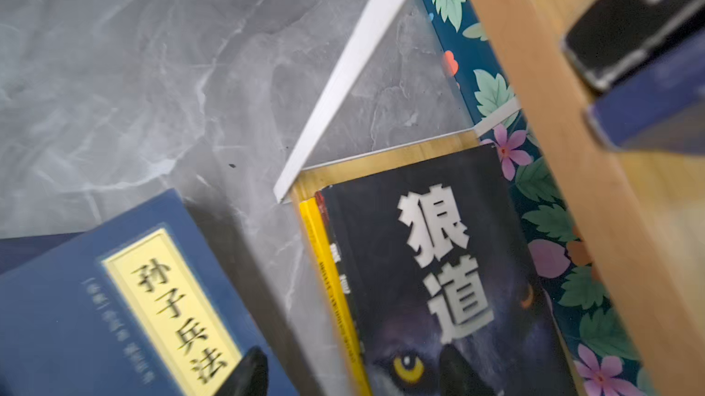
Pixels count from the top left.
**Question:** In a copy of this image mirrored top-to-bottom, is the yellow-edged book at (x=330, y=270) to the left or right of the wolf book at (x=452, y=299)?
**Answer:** left

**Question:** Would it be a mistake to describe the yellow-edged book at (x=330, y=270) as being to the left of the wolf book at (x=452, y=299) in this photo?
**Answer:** no

